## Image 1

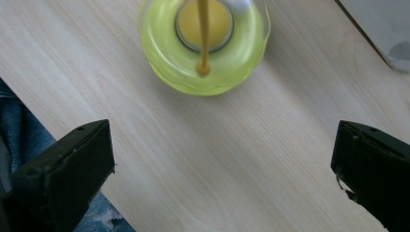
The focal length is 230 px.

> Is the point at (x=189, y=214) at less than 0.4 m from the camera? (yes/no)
Yes.
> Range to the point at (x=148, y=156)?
0.198 m.
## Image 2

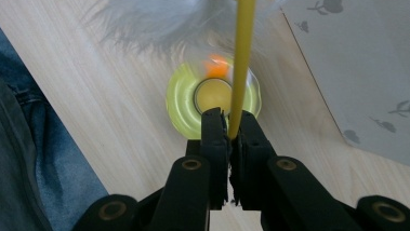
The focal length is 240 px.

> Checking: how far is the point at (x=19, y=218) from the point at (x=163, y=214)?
0.314 m.
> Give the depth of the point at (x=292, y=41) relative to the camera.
0.262 m.
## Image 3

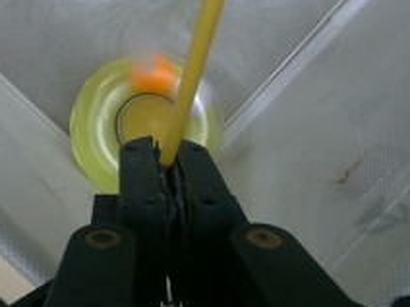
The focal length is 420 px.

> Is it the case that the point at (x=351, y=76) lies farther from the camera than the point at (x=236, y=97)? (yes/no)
No.
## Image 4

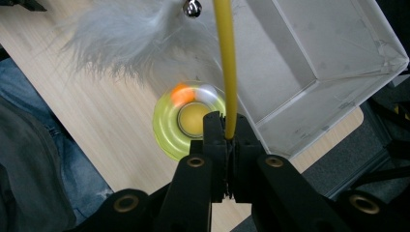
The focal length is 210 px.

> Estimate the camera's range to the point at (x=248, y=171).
0.082 m.
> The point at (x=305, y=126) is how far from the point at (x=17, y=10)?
0.579 m.
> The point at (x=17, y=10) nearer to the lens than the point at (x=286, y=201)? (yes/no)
No.
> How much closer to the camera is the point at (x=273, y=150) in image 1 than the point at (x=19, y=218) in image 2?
0.069 m.
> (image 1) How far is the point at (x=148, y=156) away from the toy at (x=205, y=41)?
0.112 m.
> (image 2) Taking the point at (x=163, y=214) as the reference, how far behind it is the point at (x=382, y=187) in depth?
0.231 m.
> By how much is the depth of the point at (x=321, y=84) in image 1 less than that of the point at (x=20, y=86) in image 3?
0.062 m.
